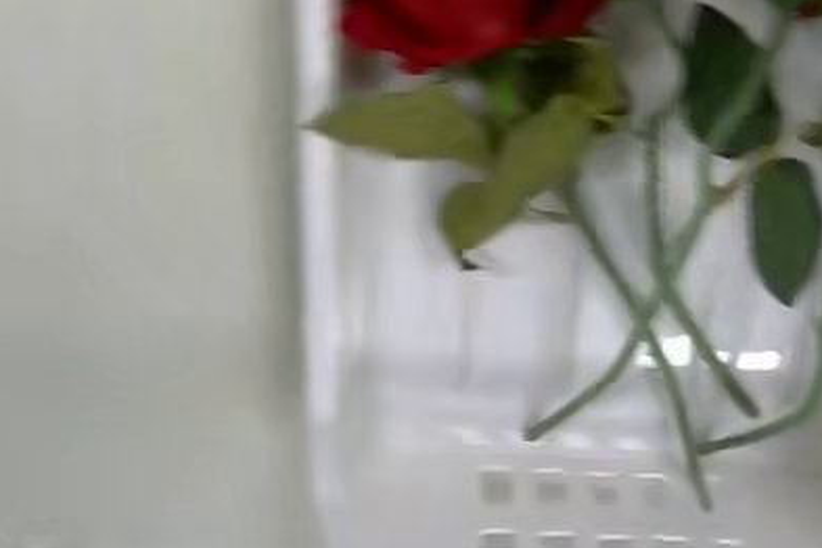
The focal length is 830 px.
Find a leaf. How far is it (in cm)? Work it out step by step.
Location: (785, 216)
Endpoints: (784, 159), (792, 303)
Size in pixels = sqrt((792 - 784)^2 + (303 - 159)^2) = 144 px
Real size: about 6.6 cm
Distance from the camera = focal length * real size / size in pixels = 830 * 6.6 / 144 = 38.0 cm
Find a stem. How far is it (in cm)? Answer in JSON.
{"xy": [574, 203], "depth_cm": 36.8}
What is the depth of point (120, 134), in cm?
37.2
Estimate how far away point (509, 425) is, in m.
0.409
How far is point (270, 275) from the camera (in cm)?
39.1
